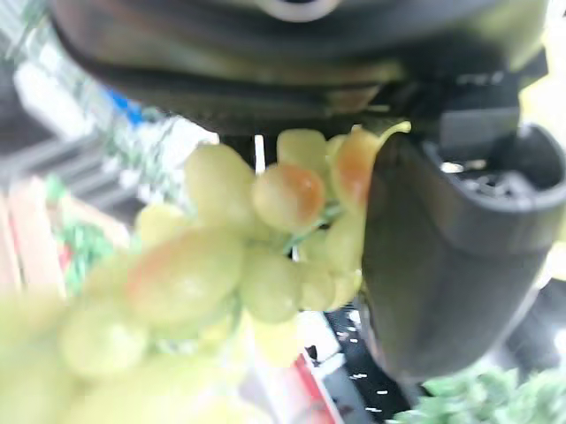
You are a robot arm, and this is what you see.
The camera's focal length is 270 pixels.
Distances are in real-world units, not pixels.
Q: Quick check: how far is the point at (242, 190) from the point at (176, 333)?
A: about 3.9 centimeters
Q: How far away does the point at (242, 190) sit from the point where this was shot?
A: about 6.8 centimeters
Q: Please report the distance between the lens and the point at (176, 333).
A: about 6.5 centimeters
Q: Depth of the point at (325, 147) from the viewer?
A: about 7.8 centimeters
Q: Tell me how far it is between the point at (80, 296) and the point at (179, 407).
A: about 3.7 centimeters
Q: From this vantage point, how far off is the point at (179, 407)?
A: about 6.1 centimeters
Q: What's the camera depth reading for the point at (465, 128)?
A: about 4.9 centimeters
